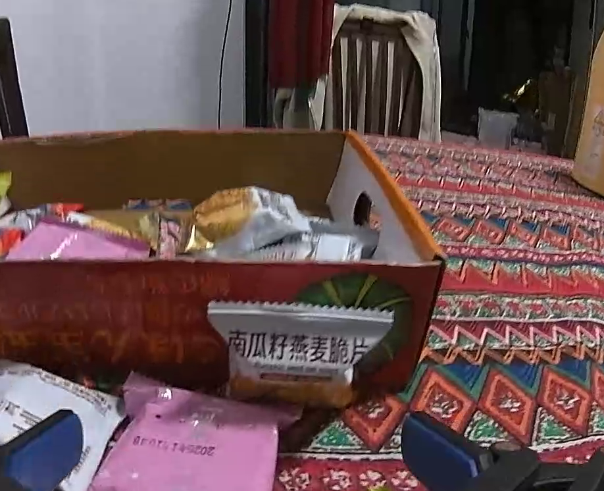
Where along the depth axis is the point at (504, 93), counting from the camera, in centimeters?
Approximately 344 centimeters.
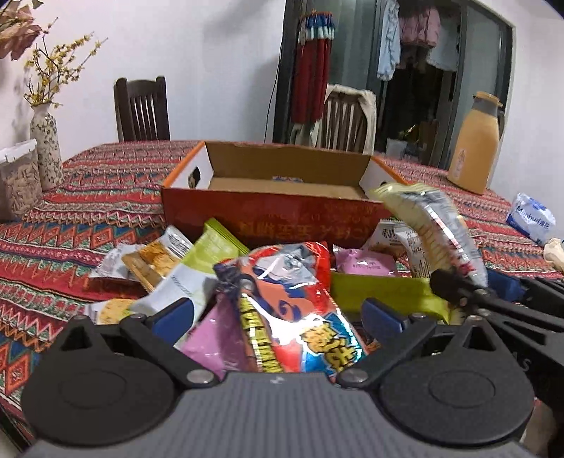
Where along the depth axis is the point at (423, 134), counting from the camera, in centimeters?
Approximately 333 centimeters.
